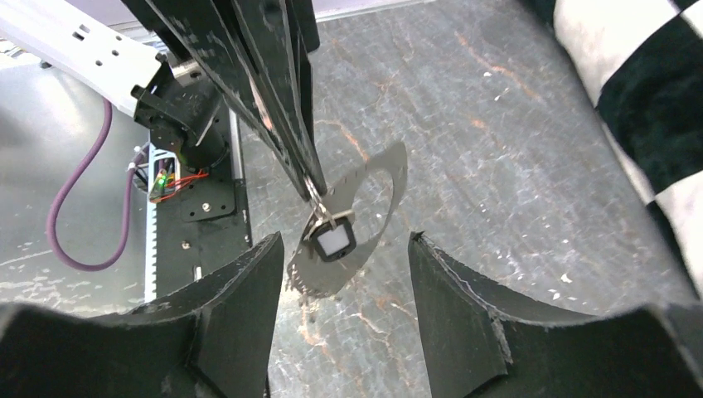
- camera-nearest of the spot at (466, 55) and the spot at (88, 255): the spot at (88, 255)
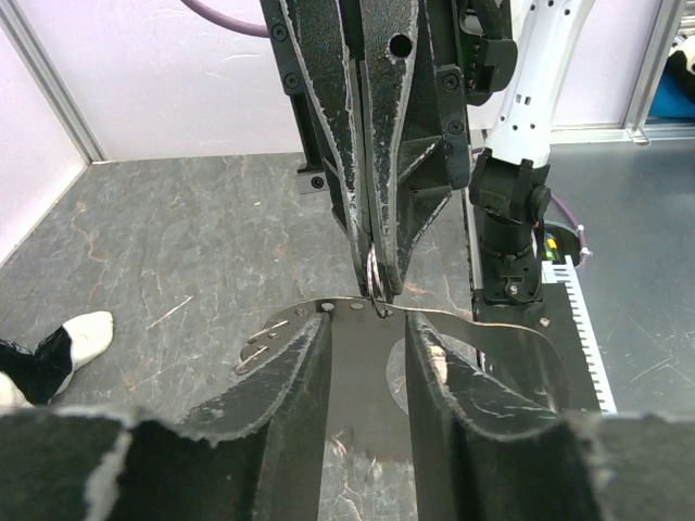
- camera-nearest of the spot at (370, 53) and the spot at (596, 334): the spot at (370, 53)
